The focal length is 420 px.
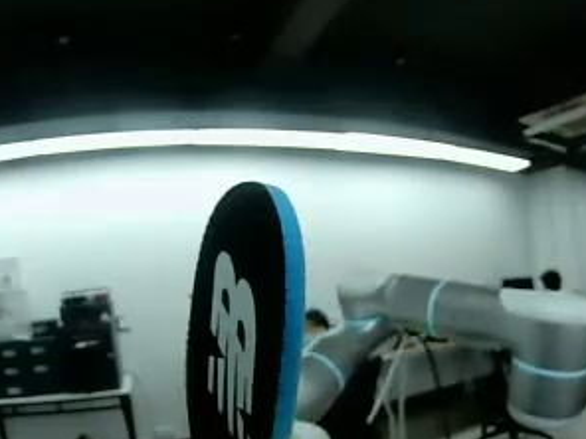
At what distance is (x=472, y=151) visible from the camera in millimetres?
3742

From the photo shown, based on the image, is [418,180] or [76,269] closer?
[76,269]

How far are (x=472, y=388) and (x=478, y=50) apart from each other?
10.870 ft

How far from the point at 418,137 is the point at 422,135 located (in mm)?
124

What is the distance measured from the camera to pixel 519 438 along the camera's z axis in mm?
2557

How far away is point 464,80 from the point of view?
395.4 cm

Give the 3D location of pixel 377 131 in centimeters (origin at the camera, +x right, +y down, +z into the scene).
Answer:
(71.3, -76.5, 347.8)

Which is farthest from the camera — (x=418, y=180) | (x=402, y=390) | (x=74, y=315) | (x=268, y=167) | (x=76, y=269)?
(x=418, y=180)

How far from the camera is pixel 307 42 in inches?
106.25

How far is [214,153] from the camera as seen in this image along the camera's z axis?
341.7 cm

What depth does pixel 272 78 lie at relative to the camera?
3231mm

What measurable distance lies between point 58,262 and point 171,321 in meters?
0.999

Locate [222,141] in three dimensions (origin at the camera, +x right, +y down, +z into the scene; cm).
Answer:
(-52.1, -60.4, 311.9)

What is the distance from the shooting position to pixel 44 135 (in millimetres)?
2529

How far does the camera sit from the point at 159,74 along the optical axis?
3.029 m

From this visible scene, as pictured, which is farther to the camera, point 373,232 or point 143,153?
point 373,232

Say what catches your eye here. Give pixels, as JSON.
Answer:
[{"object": "blue insole", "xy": [248, 331]}]

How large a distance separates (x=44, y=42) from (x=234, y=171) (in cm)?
190.1
